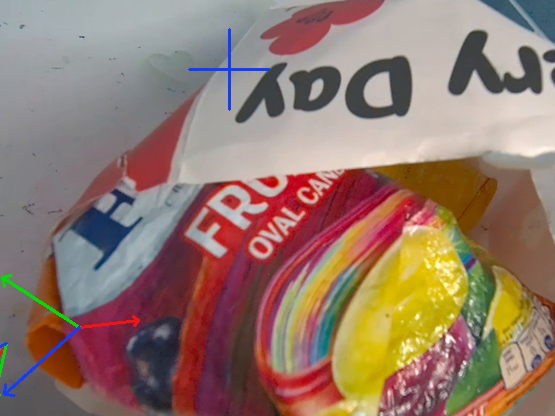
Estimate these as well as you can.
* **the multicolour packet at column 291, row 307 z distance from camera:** 0.085m.
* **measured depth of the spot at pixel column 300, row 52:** 0.125m.
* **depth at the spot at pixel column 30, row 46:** 0.313m.
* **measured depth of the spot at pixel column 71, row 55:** 0.319m.
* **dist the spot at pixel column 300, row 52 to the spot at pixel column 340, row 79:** 0.022m.
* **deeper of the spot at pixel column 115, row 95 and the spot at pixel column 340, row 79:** The spot at pixel column 115, row 95.
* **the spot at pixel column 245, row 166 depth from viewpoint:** 0.104m.
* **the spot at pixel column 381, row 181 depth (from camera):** 0.101m.
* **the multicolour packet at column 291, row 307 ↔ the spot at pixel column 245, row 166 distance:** 0.035m.
